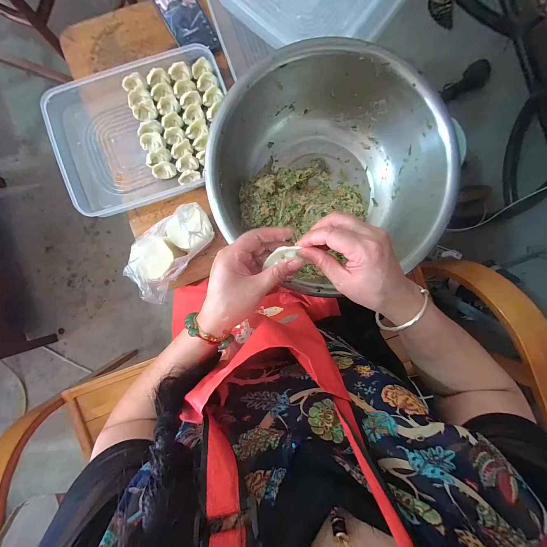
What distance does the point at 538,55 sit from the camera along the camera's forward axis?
3.430ft

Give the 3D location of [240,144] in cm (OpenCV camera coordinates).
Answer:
(-5.7, -22.4, 41.9)

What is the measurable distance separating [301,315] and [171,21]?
0.64 metres

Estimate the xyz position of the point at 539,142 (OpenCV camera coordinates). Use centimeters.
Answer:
(122.4, -60.1, 111.1)

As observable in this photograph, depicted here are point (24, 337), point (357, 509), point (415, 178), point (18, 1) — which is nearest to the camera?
point (357, 509)

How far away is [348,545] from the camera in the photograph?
144 millimetres

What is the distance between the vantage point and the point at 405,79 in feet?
1.24

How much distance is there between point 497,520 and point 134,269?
463 millimetres

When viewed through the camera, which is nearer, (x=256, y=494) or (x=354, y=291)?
(x=256, y=494)

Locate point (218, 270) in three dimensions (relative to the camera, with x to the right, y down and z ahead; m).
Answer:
(-0.057, -0.003, 0.249)

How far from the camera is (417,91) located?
0.38 m

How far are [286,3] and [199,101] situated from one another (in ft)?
0.76

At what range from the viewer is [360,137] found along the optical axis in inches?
19.15

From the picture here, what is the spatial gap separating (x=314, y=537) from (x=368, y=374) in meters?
0.15

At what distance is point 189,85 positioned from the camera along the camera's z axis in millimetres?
484

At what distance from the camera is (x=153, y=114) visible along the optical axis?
1.581 feet

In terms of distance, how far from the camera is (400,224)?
0.45 metres

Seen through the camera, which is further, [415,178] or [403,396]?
[415,178]

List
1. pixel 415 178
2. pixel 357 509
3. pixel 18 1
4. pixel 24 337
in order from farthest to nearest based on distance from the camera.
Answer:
pixel 24 337
pixel 18 1
pixel 415 178
pixel 357 509

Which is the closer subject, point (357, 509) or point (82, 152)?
point (357, 509)

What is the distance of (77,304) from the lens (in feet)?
3.29

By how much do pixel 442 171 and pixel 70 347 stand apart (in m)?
1.37

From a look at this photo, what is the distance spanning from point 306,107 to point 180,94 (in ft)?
0.83
